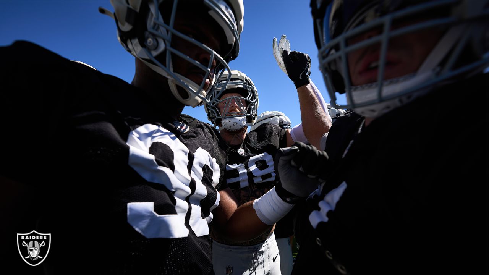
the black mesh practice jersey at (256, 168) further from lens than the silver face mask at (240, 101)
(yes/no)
No
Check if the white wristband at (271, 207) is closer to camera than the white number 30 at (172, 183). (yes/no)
No
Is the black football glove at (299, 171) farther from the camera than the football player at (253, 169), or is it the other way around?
It would be the football player.
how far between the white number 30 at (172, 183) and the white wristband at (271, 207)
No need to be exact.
Looks like 34 cm.
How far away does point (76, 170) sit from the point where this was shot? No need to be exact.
It's 50 cm away.
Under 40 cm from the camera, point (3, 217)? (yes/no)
No
